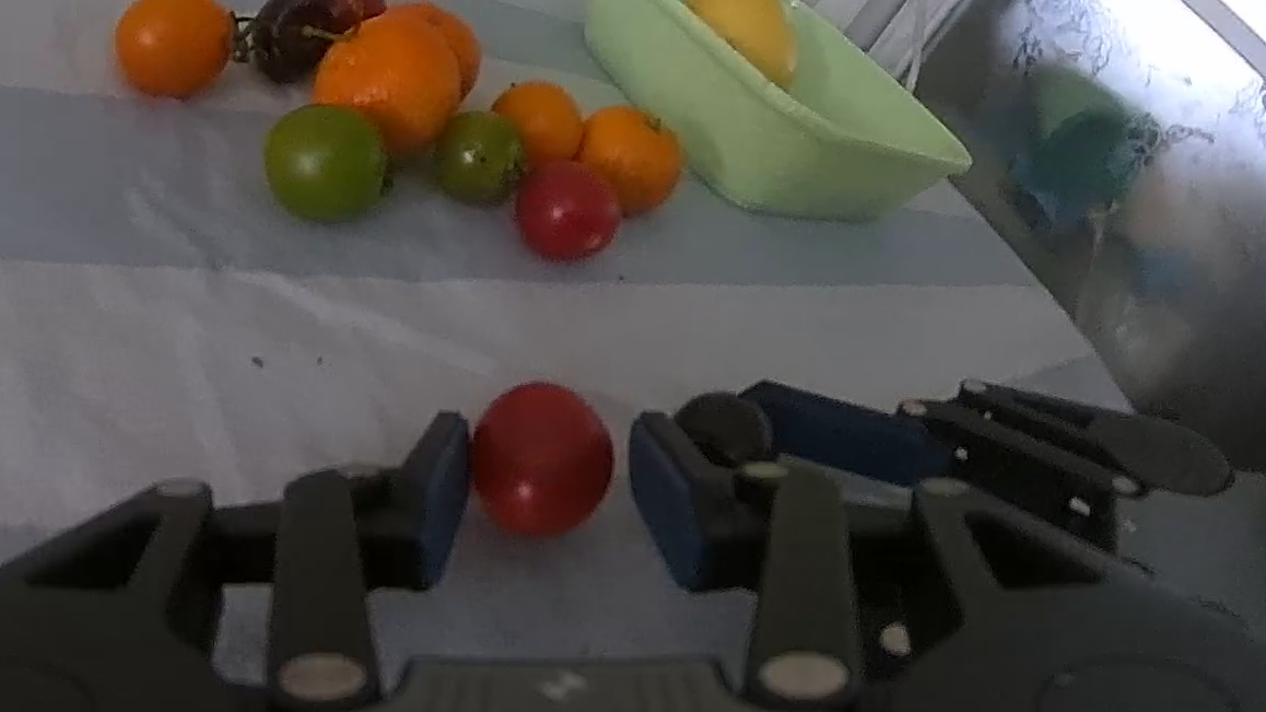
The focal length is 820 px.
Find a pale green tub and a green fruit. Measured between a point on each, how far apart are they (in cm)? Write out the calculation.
Pale green tub: pixel (850, 147), depth ≈ 29.0 cm
Green fruit: pixel (327, 166), depth ≈ 18.5 cm
Offset across the image ≈ 16.3 cm
Depth offset = 29.0 - 18.5 = 10.5 cm
Straight-line distance = sqrt(offset across the image^2 + depth offset^2) = sqrt(16.3^2 + 10.5^2) = 19.4 cm
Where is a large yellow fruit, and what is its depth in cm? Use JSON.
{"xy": [747, 18], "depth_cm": 34.8}
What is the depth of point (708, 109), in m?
0.307
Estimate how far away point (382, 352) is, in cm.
17.9
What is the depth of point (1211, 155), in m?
0.476
